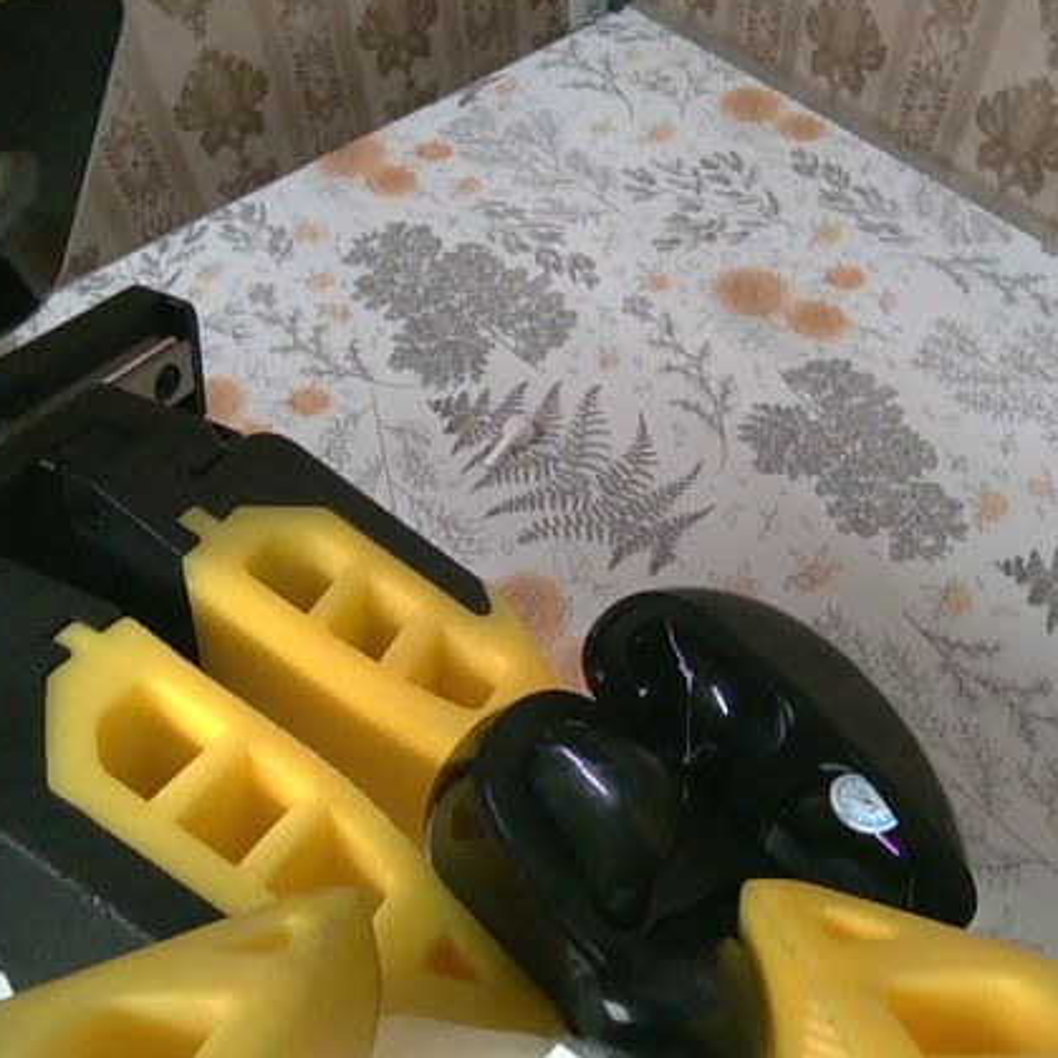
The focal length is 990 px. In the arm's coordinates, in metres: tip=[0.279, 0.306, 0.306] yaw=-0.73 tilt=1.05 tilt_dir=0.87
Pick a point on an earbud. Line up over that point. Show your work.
Earbud: at (599, 821)
Going straight down, the gripper lands at: (555, 930)
Offset right in the picture ≈ 0.004 m
Offset up in the picture ≈ 0.008 m
Picture right, in the arm's axes = (cos(yaw), sin(yaw)) = (cos(-0.73), sin(-0.73)) = (0.745, -0.667)
Picture up, in the arm's axes = (-sin(yaw), cos(yaw)) = (0.667, 0.745)
Move = offset right * picture right + offset up * picture up = 0.004 * (0.745, -0.667) + 0.008 * (0.667, 0.745) = (0.008, 0.003) m
Target = tip + move = (0.279, 0.306) + (0.008, 0.003) = (0.287, 0.309) m
Length of the move = sqrt(0.008^2 + 0.003^2) = 0.009 m
Lined up to begin with (within 0.02 m)? 0.009 < 0.02, so yes
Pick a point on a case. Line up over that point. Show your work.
Case: at (738, 960)
Going straight down, the gripper lands at: (555, 930)
Offset right in the picture ≈ 0.017 m
Offset up in the picture ≈ -0.004 m
Picture right, in the arm's axes = (cos(yaw), sin(yaw)) = (cos(-0.73), sin(-0.73)) = (0.745, -0.667)
Picture up, in the arm's axes = (-sin(yaw), cos(yaw)) = (0.667, 0.745)
Move = offset right * picture right + offset up * picture up = 0.017 * (0.745, -0.667) + (-0.004) * (0.667, 0.745) = (0.010, -0.014) m
Target = tip + move = (0.279, 0.306) + (0.010, -0.014) = (0.289, 0.292) m
Length of the move = sqrt(0.010^2 + (-0.014)^2) = 0.017 m
Lined up to begin with (within 0.02 m)? 0.017 < 0.02, so yes
